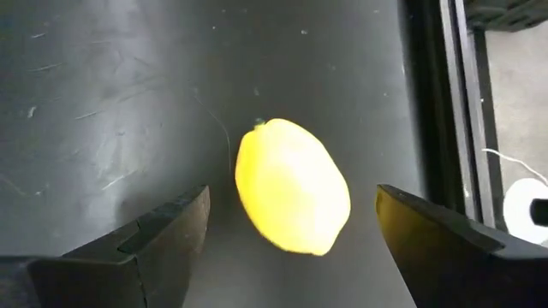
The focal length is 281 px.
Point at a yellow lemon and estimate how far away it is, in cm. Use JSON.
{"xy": [291, 198], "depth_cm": 12.6}
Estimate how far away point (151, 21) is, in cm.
15.7
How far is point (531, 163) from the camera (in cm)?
131.3
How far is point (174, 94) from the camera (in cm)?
15.7
